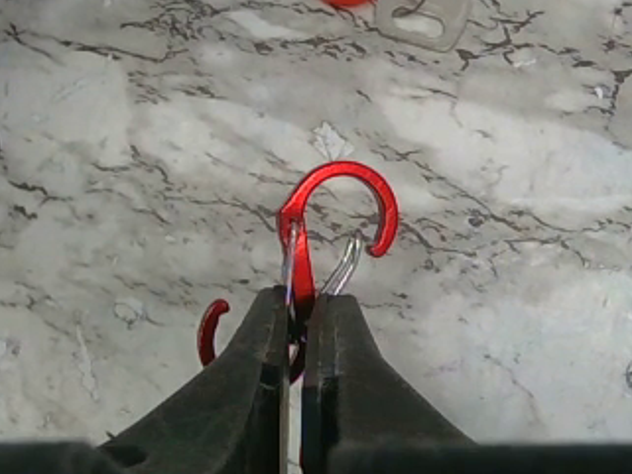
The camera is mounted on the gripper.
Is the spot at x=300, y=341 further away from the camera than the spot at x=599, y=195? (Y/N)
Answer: N.
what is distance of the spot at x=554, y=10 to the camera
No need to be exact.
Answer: 20 cm.
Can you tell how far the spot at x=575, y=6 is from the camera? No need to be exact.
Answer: 20 cm.
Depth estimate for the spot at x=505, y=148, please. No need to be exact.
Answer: 20 cm.
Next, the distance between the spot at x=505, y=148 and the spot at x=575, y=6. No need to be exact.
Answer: 4 cm.
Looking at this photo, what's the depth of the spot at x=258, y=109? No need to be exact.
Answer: 21 cm.
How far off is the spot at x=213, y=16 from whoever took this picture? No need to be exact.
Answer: 21 cm.
